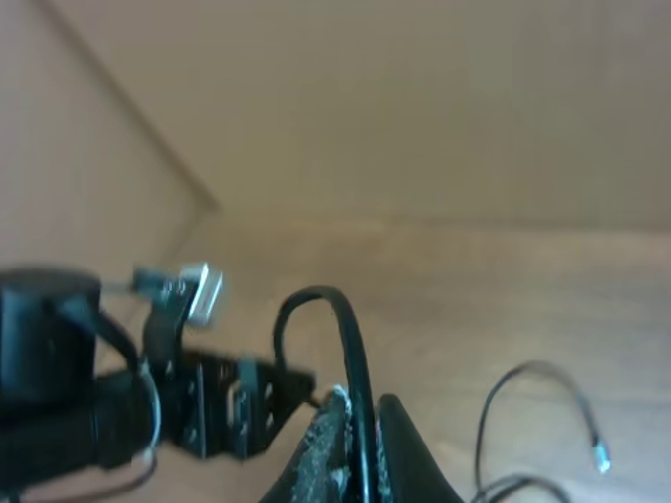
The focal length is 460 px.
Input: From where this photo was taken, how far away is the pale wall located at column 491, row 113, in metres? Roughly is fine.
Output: 0.60 metres
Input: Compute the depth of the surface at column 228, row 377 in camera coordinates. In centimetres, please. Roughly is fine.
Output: 32 centimetres
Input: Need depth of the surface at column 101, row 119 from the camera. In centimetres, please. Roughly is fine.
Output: 94 centimetres
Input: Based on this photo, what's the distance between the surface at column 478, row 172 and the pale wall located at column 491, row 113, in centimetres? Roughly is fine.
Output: 11 centimetres
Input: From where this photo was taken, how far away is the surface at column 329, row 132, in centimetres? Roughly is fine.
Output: 76 centimetres
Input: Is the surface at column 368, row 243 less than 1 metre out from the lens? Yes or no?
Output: yes
